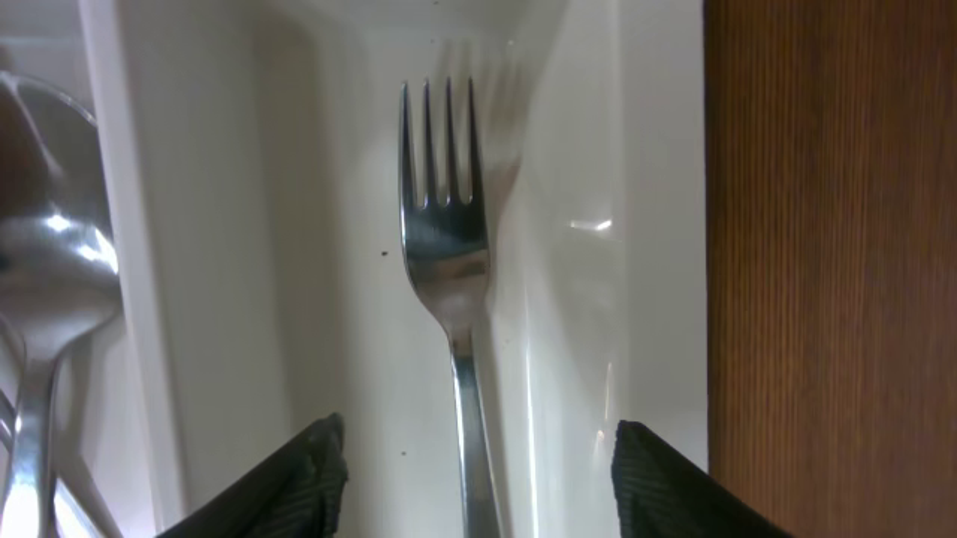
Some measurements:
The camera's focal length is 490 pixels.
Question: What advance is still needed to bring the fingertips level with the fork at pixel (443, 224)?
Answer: 61 mm

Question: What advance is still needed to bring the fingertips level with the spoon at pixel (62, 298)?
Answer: 39 mm

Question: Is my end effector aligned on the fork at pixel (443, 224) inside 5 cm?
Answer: yes

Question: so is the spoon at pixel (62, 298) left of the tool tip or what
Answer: yes

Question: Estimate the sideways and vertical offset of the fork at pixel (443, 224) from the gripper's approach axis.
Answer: left by 9 mm, then up by 24 mm

